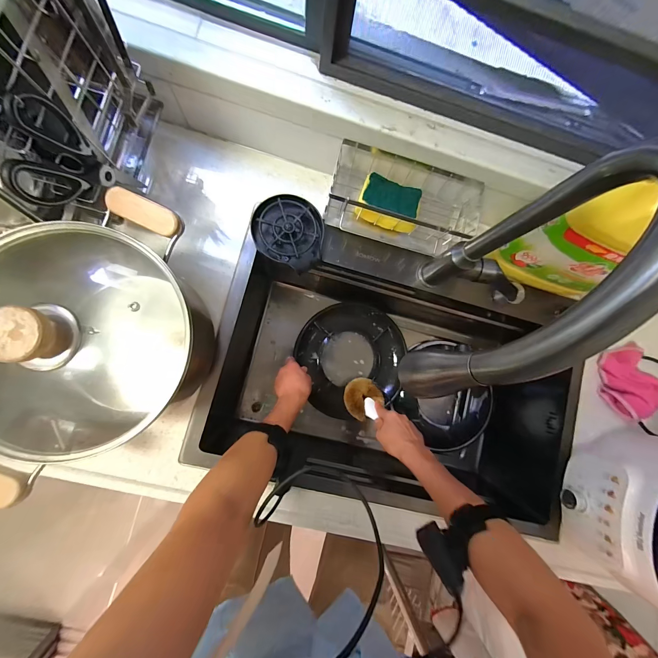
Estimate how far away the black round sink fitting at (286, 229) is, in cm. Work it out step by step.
Edge pixels: (296, 196), (297, 272)
True size ≈ 13.1 cm
Size in the image = √((297 - 296)² + (272 - 196)²) = 76 px
Focal length ≈ 280 px
Distance from the camera = focal length · true size / size in the image = 280 · 13.1 / 76 = 48.3 cm
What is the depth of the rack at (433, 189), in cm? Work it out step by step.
Edge pixels: (332, 181), (478, 224)
True size ≈ 25.7 cm
Size in the image = √((478 - 332)² + (224 - 181)²) = 152 px
Distance from the camera = focal length · true size / size in the image = 280 · 25.7 / 152 = 47.3 cm
